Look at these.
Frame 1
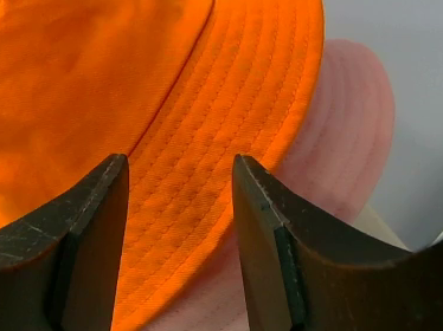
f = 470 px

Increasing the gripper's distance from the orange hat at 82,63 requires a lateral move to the right.
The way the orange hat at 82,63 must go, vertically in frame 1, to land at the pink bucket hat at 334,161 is down.
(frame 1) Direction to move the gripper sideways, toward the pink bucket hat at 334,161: right.
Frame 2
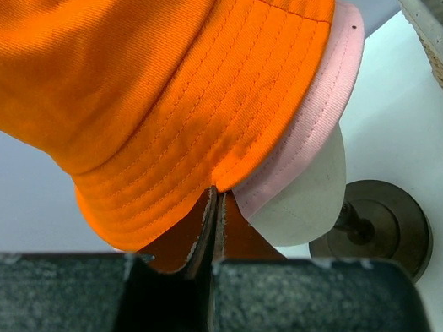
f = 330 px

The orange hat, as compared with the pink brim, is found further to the left in the image.
